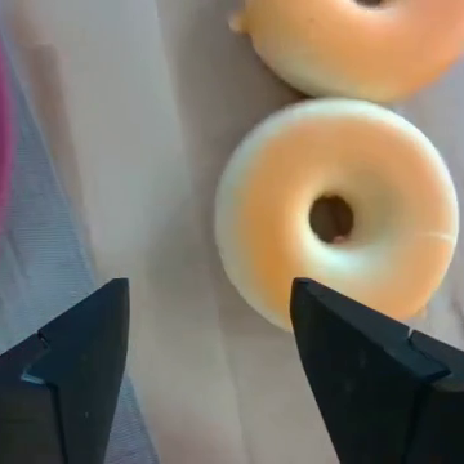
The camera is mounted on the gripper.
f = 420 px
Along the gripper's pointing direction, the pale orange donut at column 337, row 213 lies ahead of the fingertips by 4.7 cm.
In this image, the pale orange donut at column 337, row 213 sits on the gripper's right.
